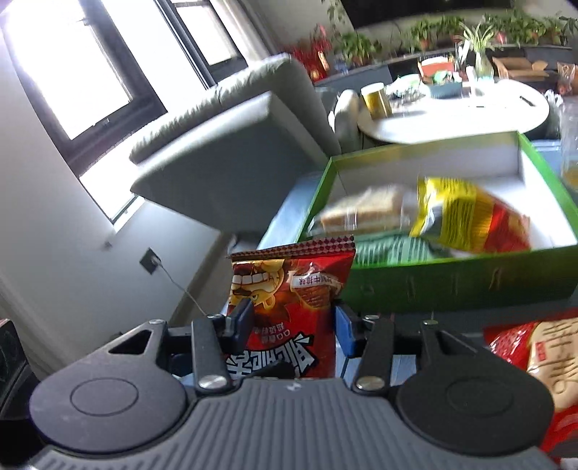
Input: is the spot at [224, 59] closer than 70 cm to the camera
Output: No.
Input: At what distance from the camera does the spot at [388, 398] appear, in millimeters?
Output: Roughly 53 mm.
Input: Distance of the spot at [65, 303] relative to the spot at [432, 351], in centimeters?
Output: Roughly 106.7 cm.
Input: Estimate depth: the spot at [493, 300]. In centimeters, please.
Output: Roughly 17.7 cm.
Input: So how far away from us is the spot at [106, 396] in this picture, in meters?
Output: Roughly 0.042 m.
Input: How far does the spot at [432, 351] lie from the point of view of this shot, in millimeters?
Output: Roughly 65 mm.
